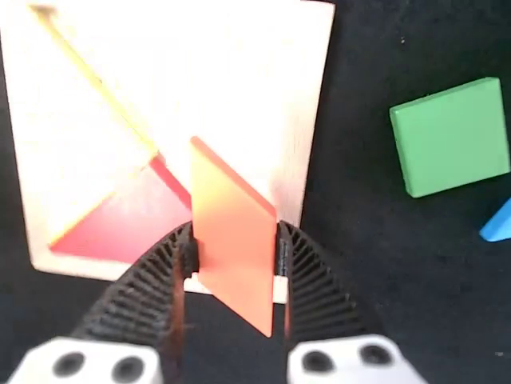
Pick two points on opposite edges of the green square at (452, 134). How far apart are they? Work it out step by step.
Actual size ≈ 3.8 cm
Endpoints: (440, 91), (466, 184)
Size in pixels = sqrt((466 - 440)^2 + (184 - 91)^2) = 97 px
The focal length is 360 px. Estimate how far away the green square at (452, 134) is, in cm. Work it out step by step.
Depth = focal length * actual size / size in pixels = 360 * 3.8 / 97 = 14.1 cm
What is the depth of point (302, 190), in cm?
15.2
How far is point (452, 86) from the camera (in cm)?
13.6
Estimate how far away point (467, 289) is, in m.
0.163
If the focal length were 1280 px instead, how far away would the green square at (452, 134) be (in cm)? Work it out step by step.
Depth = focal length * actual size / size in pixels = 1280 * 3.8 / 97 = 50.1 cm
